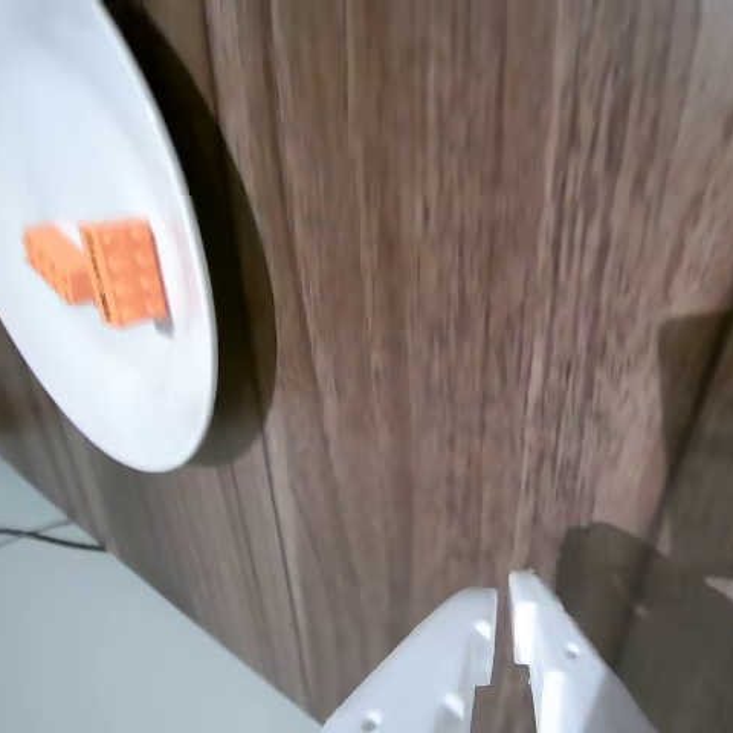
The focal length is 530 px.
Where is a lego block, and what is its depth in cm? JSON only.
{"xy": [127, 283], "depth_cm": 17.9}
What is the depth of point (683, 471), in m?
0.117
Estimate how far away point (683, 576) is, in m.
0.127
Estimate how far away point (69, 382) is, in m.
0.254
